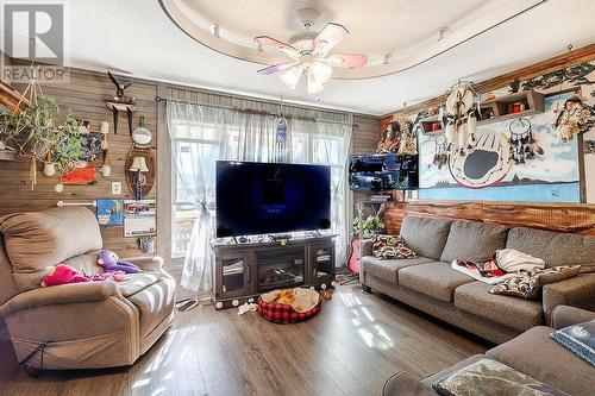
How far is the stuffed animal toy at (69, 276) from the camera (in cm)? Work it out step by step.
Edge pixels: (41, 283), (89, 277)
True size ≈ 34.2 cm
Apparent size = sqrt((89 - 41)^2 + (283 - 277)^2) = 48 px
Focal length ≈ 290 px
Depth = focal length * true size / apparent size = 290 * 34.2 / 48 = 206.6 cm
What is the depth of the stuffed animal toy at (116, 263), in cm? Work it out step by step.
Edge pixels: (101, 250), (139, 272)
True size ≈ 40.3 cm
Apparent size = sqrt((139 - 101)^2 + (272 - 250)^2) = 44 px
Depth = focal length * true size / apparent size = 290 * 40.3 / 44 = 265.6 cm
